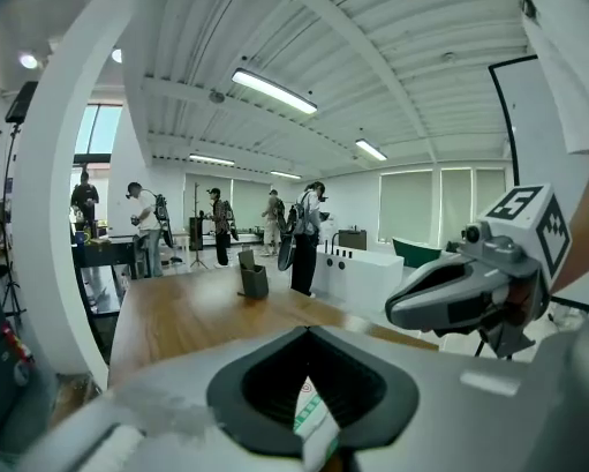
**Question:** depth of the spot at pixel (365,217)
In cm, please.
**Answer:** 477.5 centimeters

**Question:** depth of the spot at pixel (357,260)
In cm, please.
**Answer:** 203.5 centimeters

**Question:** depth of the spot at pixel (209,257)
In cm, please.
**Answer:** 416.1 centimeters

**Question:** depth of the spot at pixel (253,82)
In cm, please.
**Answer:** 152.8 centimeters

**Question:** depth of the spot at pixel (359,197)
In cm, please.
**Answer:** 488.2 centimeters

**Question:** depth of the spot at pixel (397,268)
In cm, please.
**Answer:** 199.4 centimeters

